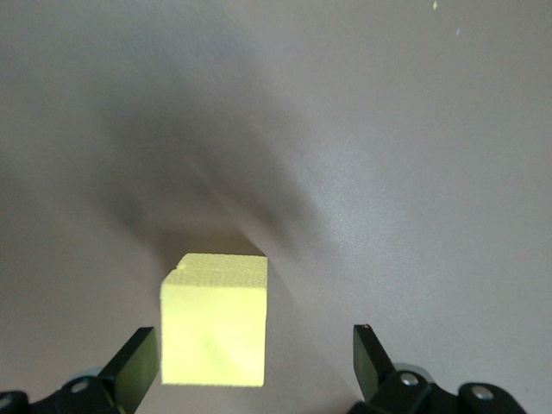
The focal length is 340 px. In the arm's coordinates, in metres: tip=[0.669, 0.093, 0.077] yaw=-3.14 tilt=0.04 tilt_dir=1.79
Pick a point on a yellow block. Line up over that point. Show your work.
Yellow block: pixel (213, 318)
Where the gripper would land: (257, 312)
Gap right in the picture ~ -0.025 m
Gap up in the picture ~ -0.003 m
Picture right, in the arm's axes = (cos(yaw), sin(yaw)) = (cos(-3.14), sin(-3.14)) = (-1.000, -0.002)
Picture up, in the arm's axes = (-sin(yaw), cos(yaw)) = (0.002, -1.000)
Move = gap right * picture right + gap up * picture up = -0.025 * (-1.000, -0.002) + (-0.003) * (0.002, -1.000) = (0.025, 0.003) m
New position = tip + move = (0.669, 0.093) + (0.025, 0.003) = (0.694, 0.096) m
Length of the move = sqrt(0.025**2 + 0.003**2) = 0.025 m
Lined up before moving (within 0.02 m)? 0.025 >= 0.02, so no
